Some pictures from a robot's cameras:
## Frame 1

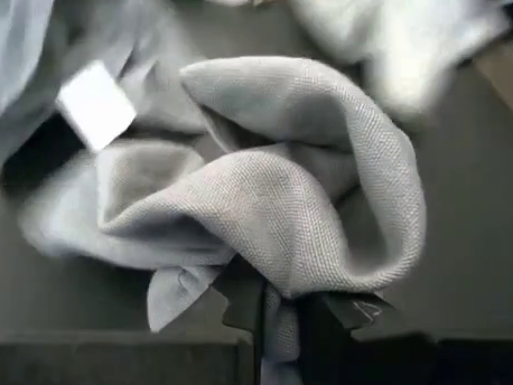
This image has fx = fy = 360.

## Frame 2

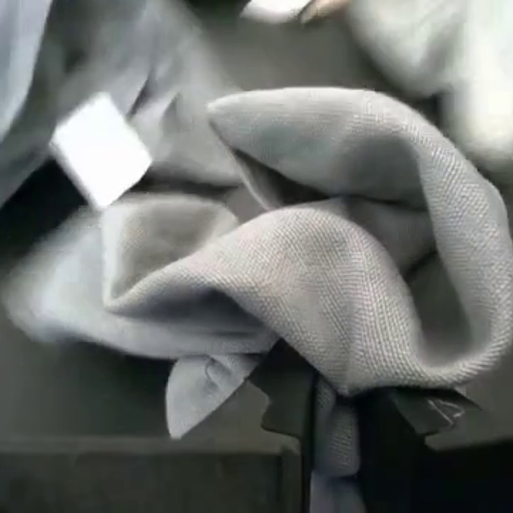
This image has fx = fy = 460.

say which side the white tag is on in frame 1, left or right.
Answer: left
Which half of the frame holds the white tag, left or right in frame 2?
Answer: left
